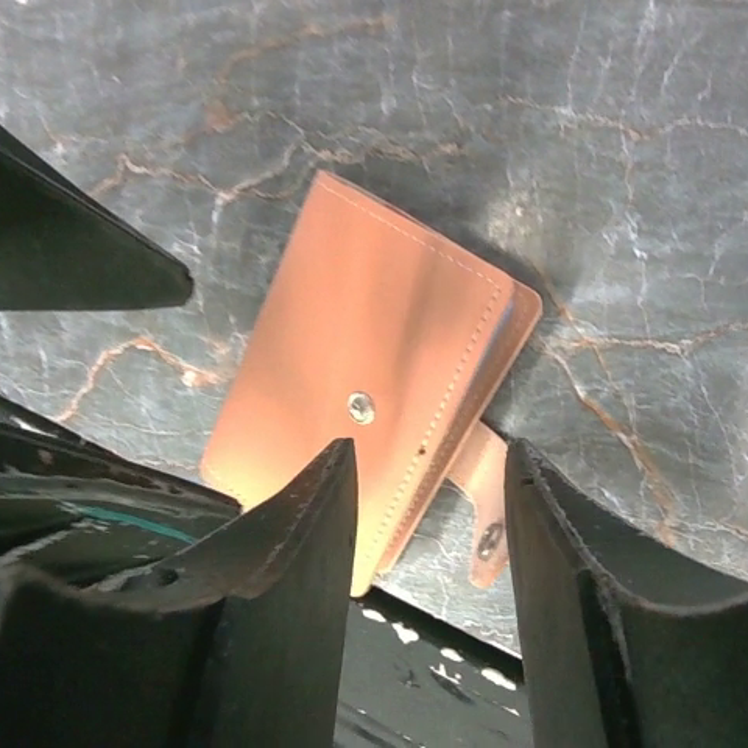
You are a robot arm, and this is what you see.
Projected onto the approach axis, the distance from the fingertips to the brown card holder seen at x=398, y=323 comes to 4 cm.
Taken left-right from the claw, the brown card holder is located 1 cm left.
